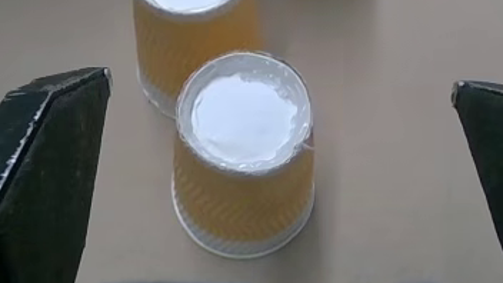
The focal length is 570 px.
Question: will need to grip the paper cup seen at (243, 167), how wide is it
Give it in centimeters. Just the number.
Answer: 5.5

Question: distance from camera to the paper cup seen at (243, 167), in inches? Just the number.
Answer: 8.1

